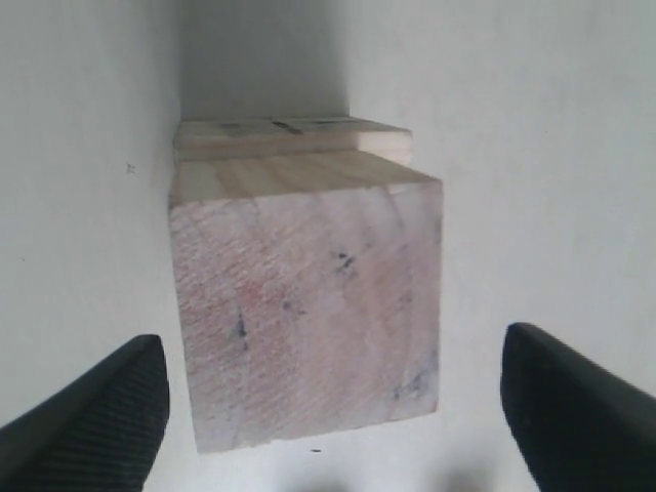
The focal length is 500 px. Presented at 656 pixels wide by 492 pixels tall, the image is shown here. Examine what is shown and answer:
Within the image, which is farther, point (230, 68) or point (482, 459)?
point (482, 459)

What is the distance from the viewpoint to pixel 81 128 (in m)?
0.22

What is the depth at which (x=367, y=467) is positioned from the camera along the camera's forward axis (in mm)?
311

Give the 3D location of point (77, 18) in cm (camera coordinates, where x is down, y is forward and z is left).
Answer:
(-8.6, 21.2, 10.3)

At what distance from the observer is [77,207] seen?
23.2cm

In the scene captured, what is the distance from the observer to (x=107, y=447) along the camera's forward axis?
0.298 ft

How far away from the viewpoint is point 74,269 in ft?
0.79

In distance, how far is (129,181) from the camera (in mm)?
234

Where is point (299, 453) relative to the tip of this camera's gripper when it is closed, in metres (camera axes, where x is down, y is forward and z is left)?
(0.099, 0.177, 0.017)

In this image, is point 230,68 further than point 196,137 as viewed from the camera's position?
Yes

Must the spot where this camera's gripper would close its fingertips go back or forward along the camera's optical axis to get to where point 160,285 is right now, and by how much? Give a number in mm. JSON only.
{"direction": "forward", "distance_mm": 132}

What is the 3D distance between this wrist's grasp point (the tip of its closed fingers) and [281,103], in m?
0.15

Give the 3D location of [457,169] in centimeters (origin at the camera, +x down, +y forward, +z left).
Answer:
(-3.0, 27.1, -7.0)

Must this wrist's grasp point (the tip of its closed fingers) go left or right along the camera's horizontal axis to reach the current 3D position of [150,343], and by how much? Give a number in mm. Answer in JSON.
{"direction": "left", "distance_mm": 40}

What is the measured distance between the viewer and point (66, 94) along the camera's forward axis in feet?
0.72

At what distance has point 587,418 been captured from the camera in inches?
3.35

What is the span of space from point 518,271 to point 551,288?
28mm

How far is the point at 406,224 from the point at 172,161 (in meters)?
0.16

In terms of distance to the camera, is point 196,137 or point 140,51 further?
point 140,51

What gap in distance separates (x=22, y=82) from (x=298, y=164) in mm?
146

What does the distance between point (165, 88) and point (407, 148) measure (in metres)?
0.11

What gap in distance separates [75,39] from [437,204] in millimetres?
181

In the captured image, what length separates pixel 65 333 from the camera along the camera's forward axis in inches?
9.73

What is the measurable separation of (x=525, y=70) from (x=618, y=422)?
0.23 metres

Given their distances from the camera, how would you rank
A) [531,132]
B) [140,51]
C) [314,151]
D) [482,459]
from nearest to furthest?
[314,151] → [140,51] → [531,132] → [482,459]

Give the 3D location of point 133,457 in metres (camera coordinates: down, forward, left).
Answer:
(0.046, 0.101, 0.038)

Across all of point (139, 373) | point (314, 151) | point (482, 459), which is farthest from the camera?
point (482, 459)
